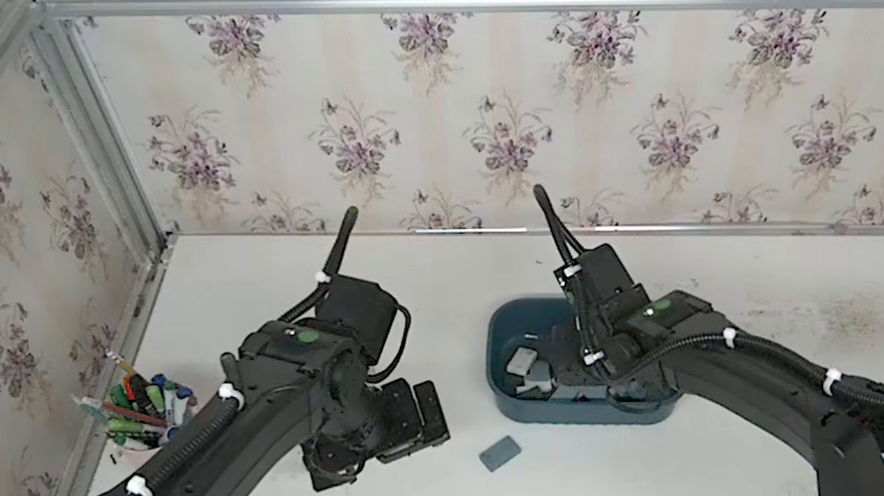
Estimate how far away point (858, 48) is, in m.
1.063
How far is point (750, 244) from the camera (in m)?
1.234
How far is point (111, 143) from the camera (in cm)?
109.2
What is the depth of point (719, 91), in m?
1.104
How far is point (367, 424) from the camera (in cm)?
72.9
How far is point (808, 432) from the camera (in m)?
0.578
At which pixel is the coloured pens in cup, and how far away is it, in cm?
(133, 412), 88.7 cm
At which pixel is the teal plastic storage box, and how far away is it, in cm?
(521, 390), 102.8 cm
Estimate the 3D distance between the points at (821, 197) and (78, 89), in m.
1.008
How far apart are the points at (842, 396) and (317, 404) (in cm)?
37.2
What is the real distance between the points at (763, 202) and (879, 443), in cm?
75.2
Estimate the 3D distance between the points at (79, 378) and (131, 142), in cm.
31.9
